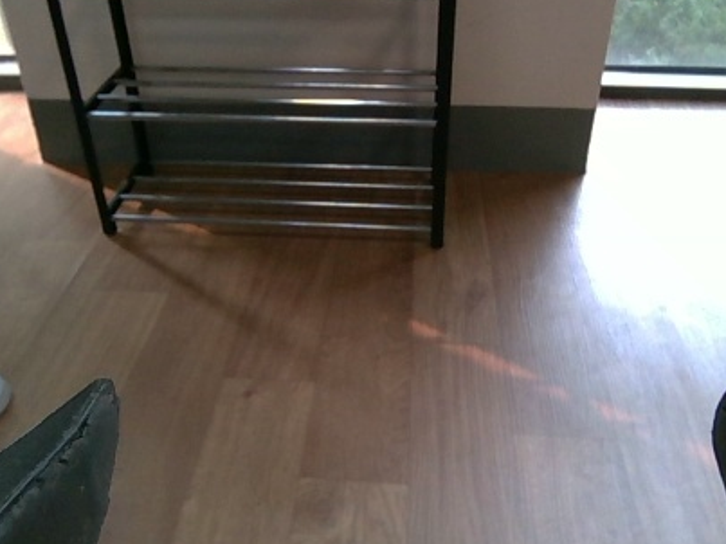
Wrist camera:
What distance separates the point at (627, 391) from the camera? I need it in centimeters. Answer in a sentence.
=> It's 78.3 centimeters away.
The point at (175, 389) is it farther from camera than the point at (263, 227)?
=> No
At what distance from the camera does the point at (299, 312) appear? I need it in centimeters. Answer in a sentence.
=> It's roughly 89.6 centimeters from the lens.
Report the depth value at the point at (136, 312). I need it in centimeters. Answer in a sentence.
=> It's about 90.4 centimeters away.
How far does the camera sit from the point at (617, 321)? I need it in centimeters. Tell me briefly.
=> Estimated at 87.4 centimeters.
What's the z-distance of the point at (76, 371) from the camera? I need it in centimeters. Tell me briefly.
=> Approximately 82.2 centimeters.
